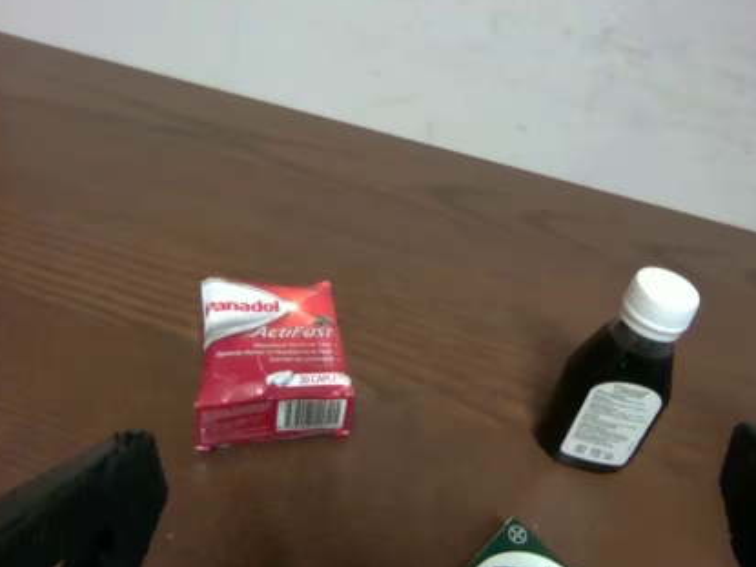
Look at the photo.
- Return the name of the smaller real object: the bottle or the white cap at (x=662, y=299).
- the white cap
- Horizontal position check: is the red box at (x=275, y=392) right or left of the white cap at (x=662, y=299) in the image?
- left
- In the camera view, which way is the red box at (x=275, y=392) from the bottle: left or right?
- left
